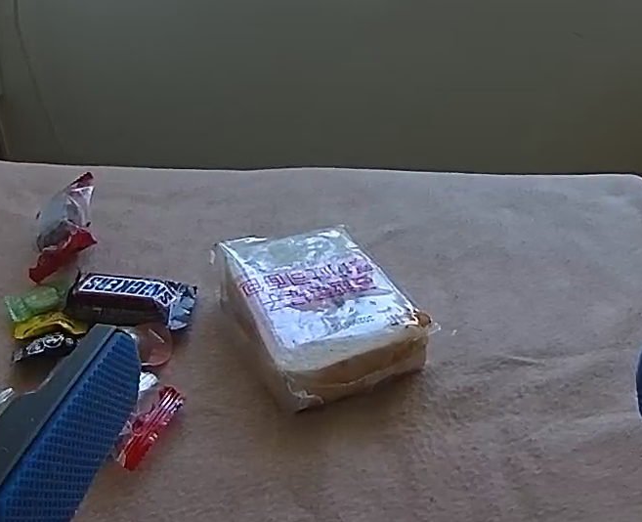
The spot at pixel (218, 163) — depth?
900 millimetres

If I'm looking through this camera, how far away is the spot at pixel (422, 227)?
407 millimetres

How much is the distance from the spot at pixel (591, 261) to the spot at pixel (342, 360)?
201 millimetres

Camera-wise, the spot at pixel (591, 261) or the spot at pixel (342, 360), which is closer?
the spot at pixel (342, 360)

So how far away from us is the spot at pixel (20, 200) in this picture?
425 millimetres

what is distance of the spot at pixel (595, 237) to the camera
396 millimetres

